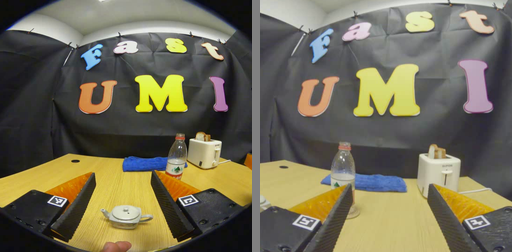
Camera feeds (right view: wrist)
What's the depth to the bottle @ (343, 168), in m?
The bottle @ (343, 168) sits about 0.340 m away.

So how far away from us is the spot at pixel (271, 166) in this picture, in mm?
That's 637 mm.

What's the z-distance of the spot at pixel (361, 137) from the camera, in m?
Its depth is about 0.774 m.

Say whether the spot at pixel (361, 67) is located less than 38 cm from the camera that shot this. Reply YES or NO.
NO.

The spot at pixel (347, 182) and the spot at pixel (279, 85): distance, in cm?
It comes to 130.4 cm.

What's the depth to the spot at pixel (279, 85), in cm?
I'd estimate 108.7 cm.

